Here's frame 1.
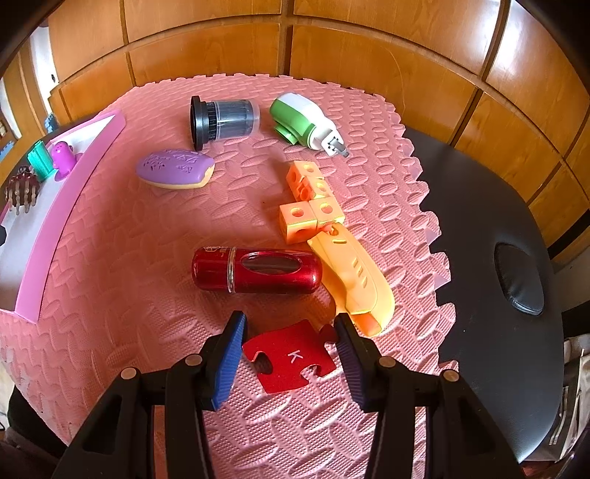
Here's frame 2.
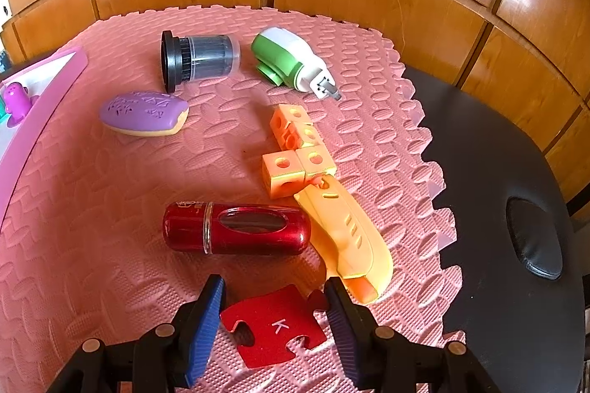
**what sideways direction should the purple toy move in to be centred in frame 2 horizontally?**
right

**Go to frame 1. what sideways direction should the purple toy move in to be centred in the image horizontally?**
right

